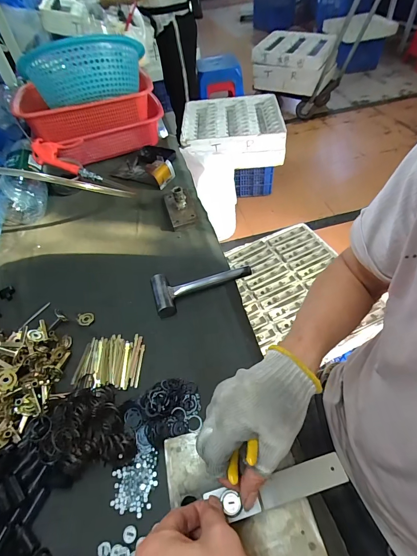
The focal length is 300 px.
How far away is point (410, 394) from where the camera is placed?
13.17 inches

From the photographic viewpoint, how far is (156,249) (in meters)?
0.62

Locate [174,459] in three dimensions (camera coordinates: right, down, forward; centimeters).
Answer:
(-4.1, 22.0, 36.6)

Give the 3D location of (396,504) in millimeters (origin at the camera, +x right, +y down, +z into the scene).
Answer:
(231, 278, 370)

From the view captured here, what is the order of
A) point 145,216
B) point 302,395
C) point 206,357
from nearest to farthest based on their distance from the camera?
1. point 302,395
2. point 206,357
3. point 145,216

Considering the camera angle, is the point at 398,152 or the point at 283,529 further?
the point at 398,152

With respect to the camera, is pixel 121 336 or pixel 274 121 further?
pixel 274 121

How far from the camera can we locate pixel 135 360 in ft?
1.55

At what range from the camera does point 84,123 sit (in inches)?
31.05

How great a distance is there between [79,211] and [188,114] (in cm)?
131.5

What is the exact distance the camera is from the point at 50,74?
0.69 m

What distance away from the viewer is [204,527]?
237mm

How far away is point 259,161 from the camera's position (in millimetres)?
1632

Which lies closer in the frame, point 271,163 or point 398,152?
point 271,163

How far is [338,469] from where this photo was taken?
12.92 inches

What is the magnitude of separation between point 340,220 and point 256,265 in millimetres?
957

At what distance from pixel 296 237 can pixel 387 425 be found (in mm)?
856

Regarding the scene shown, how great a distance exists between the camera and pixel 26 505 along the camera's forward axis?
1.177 feet

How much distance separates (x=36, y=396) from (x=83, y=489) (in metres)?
0.15

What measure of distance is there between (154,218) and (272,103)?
62.28 inches

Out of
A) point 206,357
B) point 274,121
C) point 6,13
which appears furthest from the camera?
point 274,121

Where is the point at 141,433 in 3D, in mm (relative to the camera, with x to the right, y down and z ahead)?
(-88, 203, 393)

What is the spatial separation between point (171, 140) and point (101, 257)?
0.47 m
